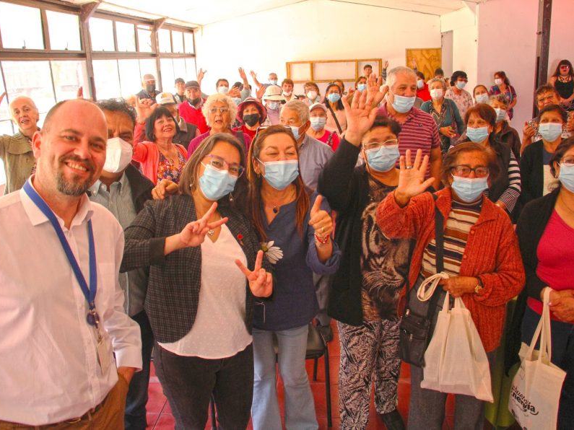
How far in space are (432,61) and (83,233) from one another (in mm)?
13016

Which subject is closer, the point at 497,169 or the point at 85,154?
the point at 85,154

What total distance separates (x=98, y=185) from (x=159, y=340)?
0.87 m

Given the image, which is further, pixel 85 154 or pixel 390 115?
pixel 390 115

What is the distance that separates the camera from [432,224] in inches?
79.6

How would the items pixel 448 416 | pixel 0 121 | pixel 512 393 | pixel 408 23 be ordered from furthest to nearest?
pixel 408 23
pixel 0 121
pixel 448 416
pixel 512 393

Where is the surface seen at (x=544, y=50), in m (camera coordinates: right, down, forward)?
(4.65, -2.97, 8.16)

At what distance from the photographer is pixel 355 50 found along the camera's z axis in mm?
13047

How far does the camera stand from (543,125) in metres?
3.23

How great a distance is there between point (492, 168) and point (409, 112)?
3.74 feet

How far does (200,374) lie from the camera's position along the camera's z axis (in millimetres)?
1823

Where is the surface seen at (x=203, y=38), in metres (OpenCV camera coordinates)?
(-2.48, -5.27, 13.56)

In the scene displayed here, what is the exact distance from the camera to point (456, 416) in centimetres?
215

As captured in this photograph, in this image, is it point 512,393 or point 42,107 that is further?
point 42,107

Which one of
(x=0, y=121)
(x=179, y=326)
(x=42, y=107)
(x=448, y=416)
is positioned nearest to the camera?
(x=179, y=326)

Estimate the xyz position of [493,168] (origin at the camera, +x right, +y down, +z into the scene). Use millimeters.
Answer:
(931, -210, 2043)

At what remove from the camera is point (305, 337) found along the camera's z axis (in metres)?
2.12

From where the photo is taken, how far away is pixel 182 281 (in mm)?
1763

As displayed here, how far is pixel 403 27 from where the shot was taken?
12761 mm

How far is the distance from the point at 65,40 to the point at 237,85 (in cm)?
287

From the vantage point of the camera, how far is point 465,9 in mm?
9938

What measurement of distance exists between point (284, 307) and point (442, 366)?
2.40 feet

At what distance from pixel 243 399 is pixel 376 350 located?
2.41 ft
